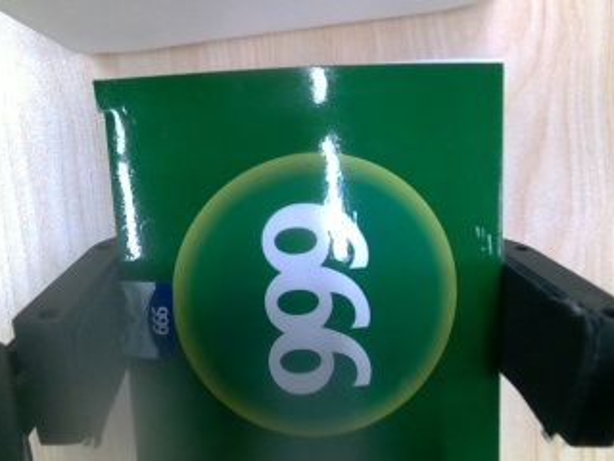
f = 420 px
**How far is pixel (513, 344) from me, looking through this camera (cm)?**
Approx. 8.3 centimeters.

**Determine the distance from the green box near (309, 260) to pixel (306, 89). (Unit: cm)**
Approx. 3.1 centimeters.

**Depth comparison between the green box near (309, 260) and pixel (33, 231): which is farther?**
Pixel (33, 231).

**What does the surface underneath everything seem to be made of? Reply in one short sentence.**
It seems to be made of light-coloured wood or a wood-look laminate.

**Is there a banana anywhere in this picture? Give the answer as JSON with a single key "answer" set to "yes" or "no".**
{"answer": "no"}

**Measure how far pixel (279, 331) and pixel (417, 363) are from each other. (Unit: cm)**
Approx. 2.8 centimeters.

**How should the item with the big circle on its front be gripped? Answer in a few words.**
Gently, by its two sides.

